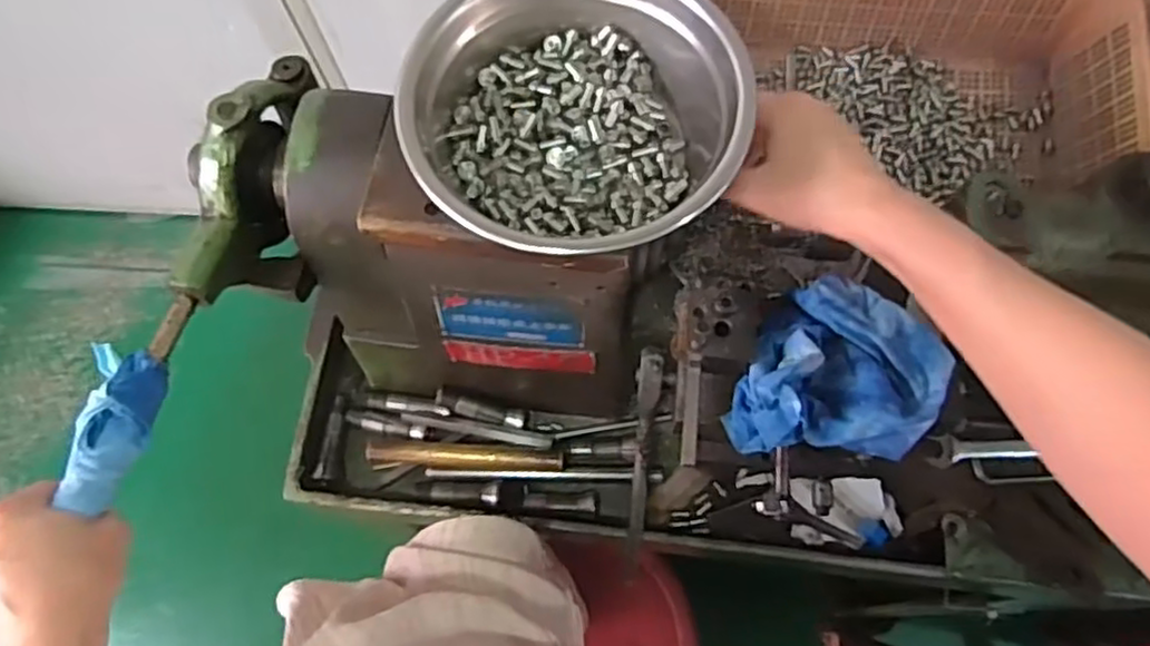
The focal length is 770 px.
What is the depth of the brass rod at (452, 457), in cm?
62.9
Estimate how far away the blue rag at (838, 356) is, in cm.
42.8
